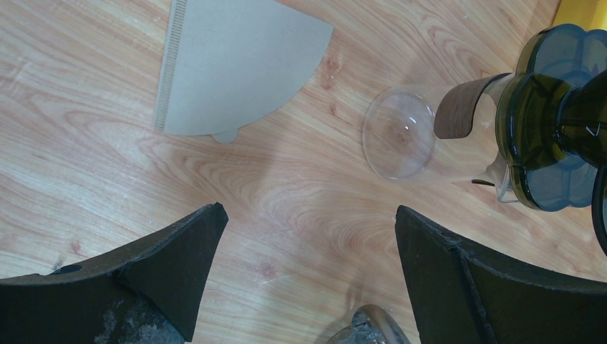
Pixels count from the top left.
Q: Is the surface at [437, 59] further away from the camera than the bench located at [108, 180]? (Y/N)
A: Y
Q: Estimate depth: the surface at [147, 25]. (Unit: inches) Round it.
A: Looks like 8 in.
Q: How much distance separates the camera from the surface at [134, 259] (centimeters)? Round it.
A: The camera is 8 cm from the surface at [134, 259].
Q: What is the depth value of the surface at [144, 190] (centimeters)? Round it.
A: Estimated at 21 cm.
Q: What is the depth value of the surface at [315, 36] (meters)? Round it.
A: Estimated at 0.25 m.
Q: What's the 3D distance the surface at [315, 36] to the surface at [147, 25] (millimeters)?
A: 121 mm or so.
